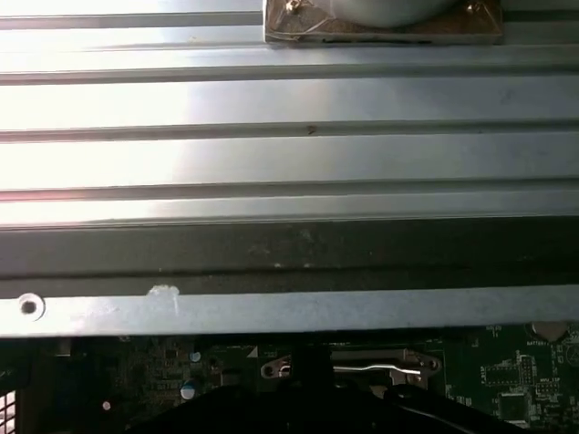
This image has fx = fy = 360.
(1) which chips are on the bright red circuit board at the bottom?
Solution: board's green, not red
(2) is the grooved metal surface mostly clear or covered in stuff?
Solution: It's mostly clear, with just a brown-based item at the top edge.
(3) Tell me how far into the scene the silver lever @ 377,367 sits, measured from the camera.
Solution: I'd say 20.3 cm.
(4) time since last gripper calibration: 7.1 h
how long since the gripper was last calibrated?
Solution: 7.1 h
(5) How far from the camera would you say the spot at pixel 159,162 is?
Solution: Somewhere near 24.0 cm.
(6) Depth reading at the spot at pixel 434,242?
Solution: About 6.2 cm.
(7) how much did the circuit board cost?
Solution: can't tell from a photo
